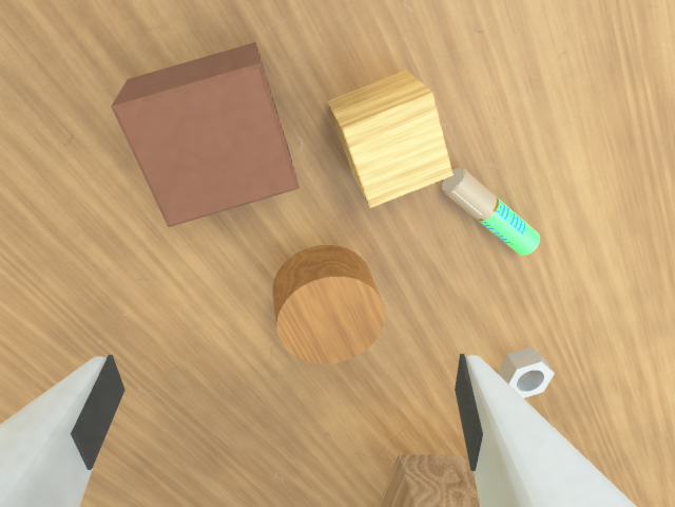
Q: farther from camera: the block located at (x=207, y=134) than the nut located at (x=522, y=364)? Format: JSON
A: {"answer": false}
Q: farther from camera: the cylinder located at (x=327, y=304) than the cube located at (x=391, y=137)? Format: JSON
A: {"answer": true}
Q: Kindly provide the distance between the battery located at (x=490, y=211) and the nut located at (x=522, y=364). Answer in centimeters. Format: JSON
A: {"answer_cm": 8.1}
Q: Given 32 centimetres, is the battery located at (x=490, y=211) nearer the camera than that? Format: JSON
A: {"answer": true}
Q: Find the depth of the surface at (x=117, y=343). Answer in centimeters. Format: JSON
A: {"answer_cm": 20.8}
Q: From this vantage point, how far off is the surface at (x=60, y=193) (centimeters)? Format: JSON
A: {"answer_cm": 17.5}
